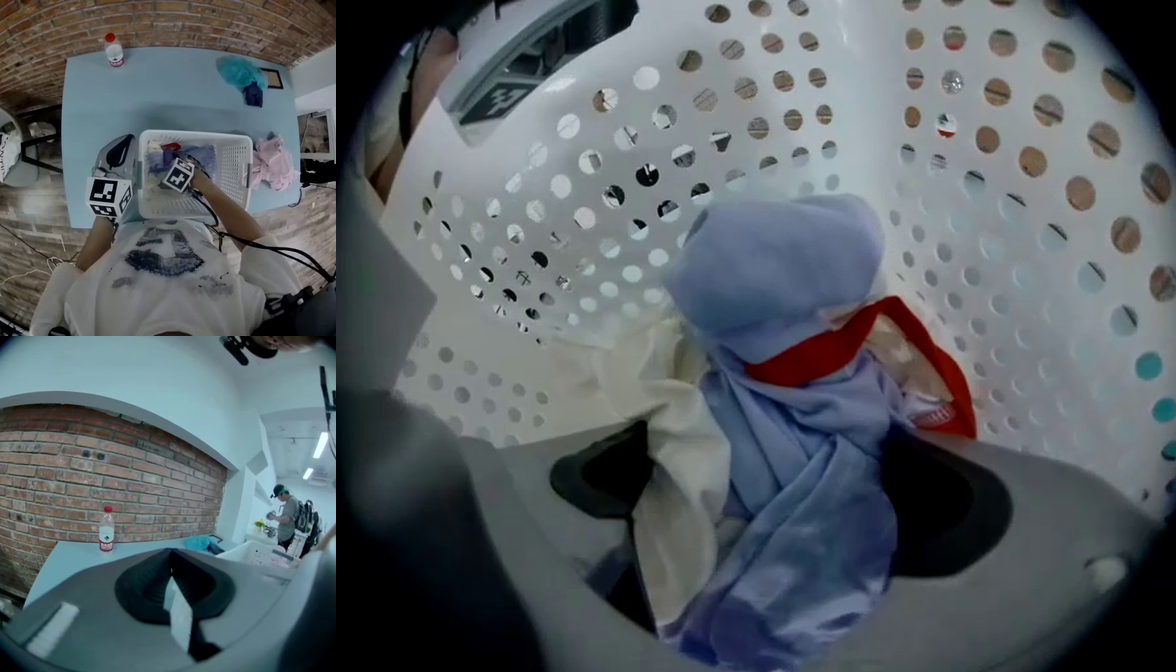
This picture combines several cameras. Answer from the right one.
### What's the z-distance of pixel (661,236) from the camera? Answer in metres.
0.083 metres.

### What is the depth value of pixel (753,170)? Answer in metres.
0.071 metres.

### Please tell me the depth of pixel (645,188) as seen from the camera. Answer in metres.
0.065 metres.

